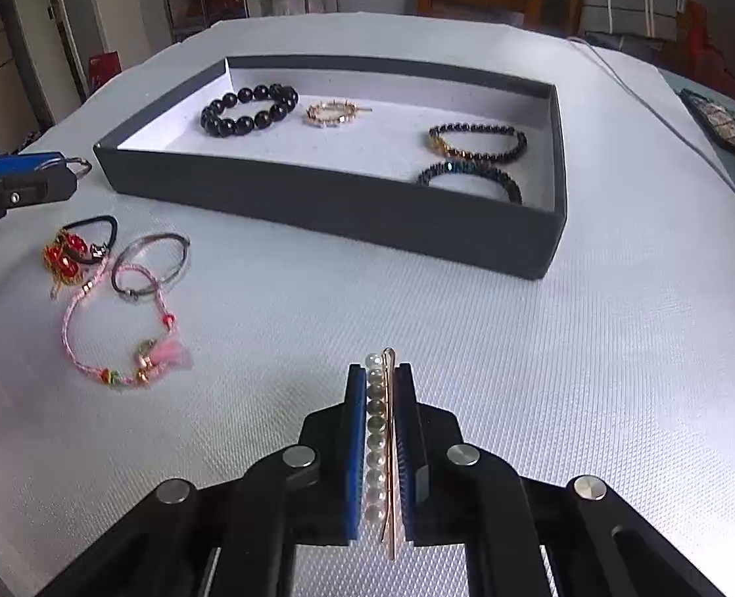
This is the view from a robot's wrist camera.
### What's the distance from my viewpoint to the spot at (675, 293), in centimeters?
About 17.1 cm.

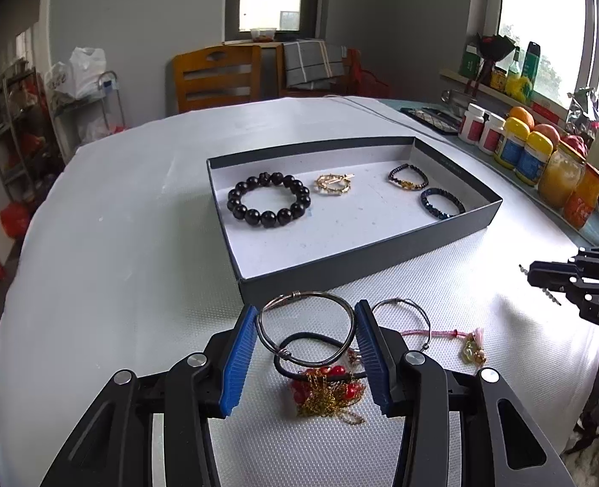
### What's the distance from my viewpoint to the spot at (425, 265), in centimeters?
About 21.3 cm.

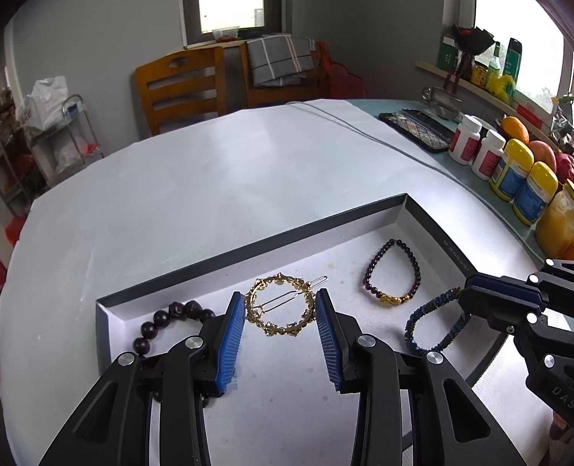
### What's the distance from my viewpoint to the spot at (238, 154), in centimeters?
About 32.5 cm.

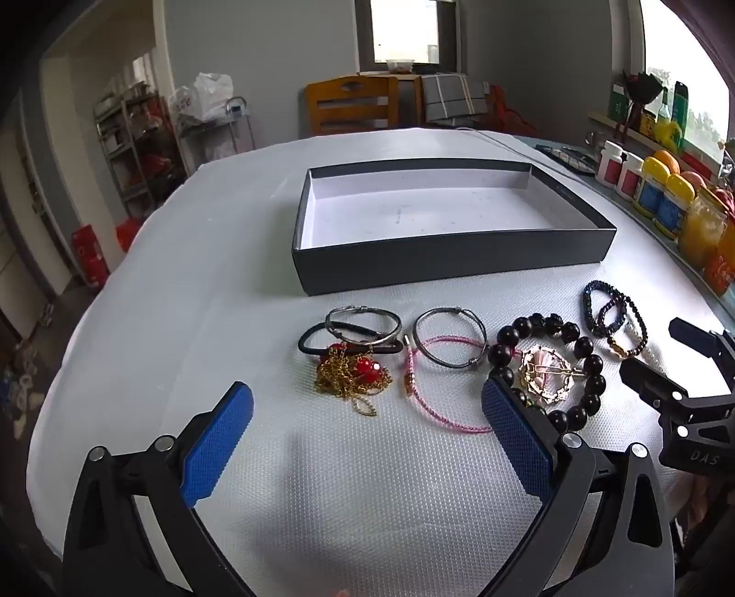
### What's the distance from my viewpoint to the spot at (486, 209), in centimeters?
About 27.8 cm.

